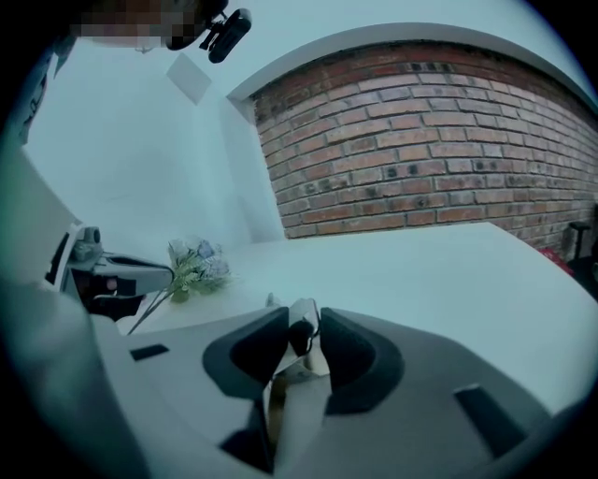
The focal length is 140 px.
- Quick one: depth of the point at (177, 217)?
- The camera is 40.6 centimetres from the point at (177, 217).
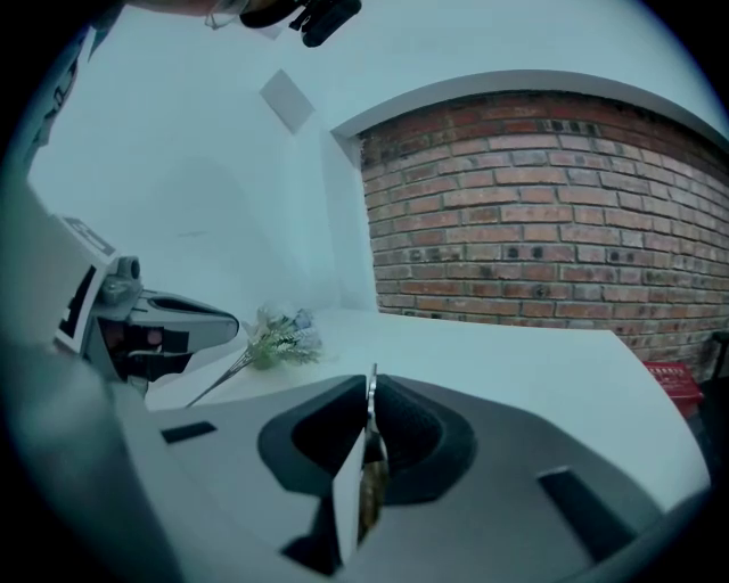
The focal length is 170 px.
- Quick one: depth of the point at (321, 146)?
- The camera is 47.6 centimetres from the point at (321, 146).
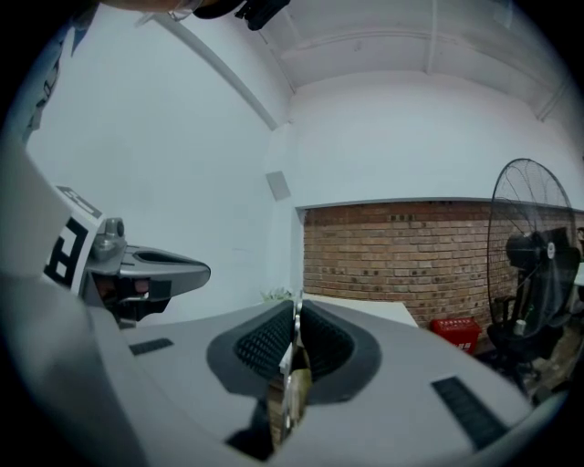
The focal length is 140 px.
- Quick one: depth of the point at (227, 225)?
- The camera is 68.8 centimetres from the point at (227, 225).
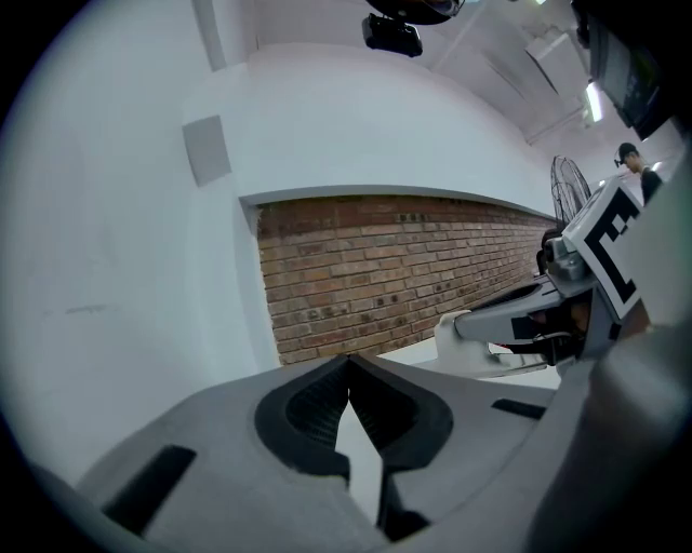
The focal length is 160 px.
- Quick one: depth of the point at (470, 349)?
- The camera is 13.5 centimetres from the point at (470, 349).
